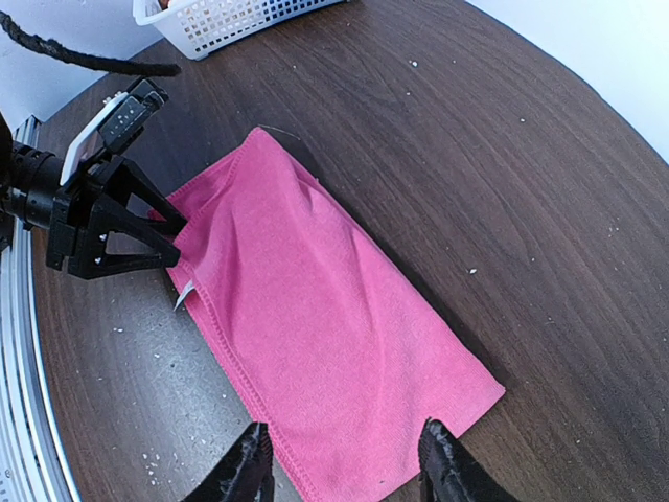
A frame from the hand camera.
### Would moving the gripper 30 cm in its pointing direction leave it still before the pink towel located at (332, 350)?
no

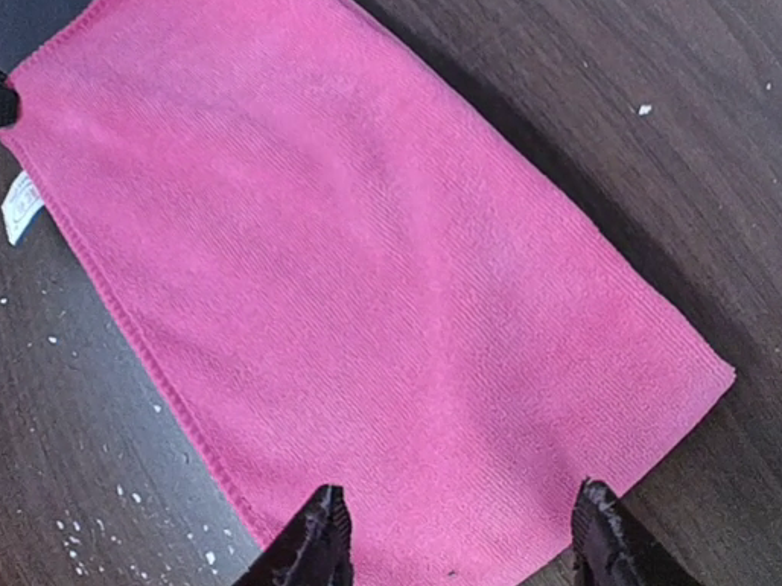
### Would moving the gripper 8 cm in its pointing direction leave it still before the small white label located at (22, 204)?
yes

